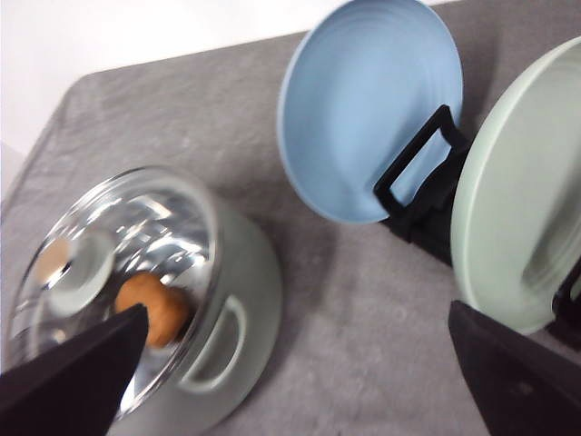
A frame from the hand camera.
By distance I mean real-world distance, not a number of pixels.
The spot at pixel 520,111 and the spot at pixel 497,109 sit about 34 mm from each other.
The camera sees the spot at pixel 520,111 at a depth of 248 mm.
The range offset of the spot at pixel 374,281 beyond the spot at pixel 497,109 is 187 mm.
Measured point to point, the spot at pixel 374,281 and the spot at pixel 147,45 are 649 mm apart.
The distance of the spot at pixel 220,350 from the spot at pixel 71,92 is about 808 mm.
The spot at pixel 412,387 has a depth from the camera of 355 mm.
